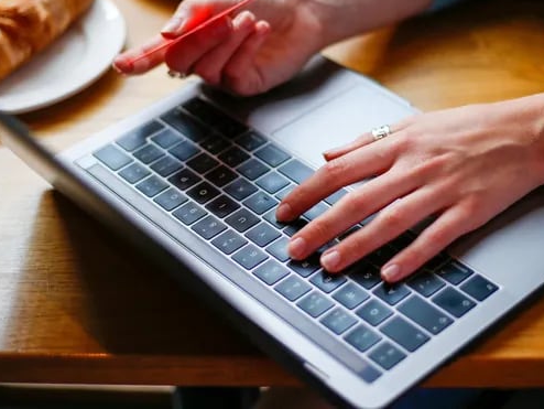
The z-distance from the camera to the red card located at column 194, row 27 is 97.1 centimetres.
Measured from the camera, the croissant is 102.3 centimetres away.
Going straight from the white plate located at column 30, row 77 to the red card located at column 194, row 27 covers 14.2 centimetres.
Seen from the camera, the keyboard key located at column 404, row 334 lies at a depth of 80.1 centimetres.
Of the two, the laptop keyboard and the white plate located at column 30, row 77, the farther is the white plate.
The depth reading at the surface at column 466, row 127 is 90.6 centimetres.
